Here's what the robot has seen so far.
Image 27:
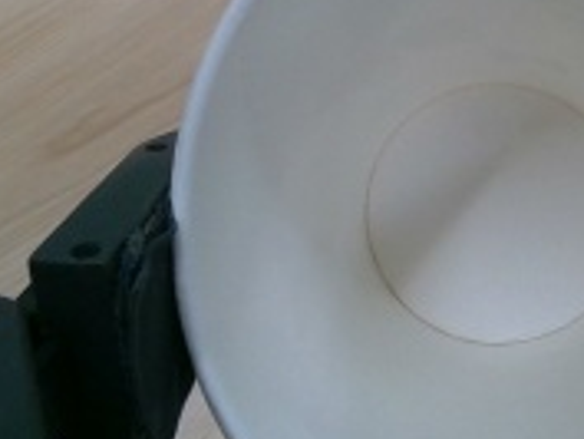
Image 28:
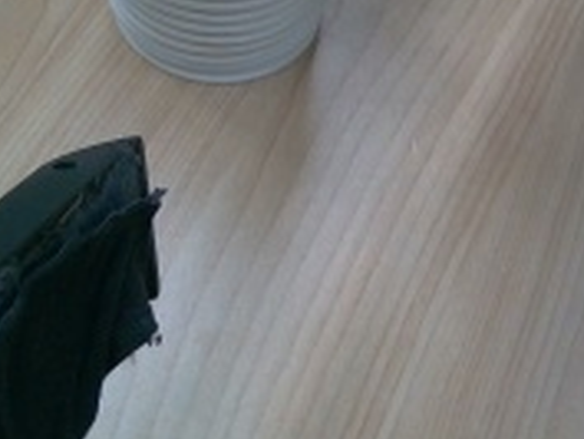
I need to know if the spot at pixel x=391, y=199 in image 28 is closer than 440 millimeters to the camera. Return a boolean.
True
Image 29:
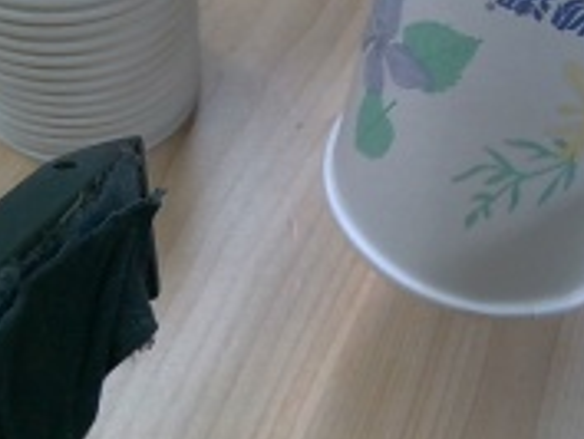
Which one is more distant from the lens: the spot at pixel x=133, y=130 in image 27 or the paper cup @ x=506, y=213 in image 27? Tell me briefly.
The spot at pixel x=133, y=130 in image 27 lies farther out.
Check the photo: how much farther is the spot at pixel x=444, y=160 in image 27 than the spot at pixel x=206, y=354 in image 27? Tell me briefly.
Roughly 44 millimeters.
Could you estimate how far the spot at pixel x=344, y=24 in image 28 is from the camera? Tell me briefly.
258 millimeters, roughly.
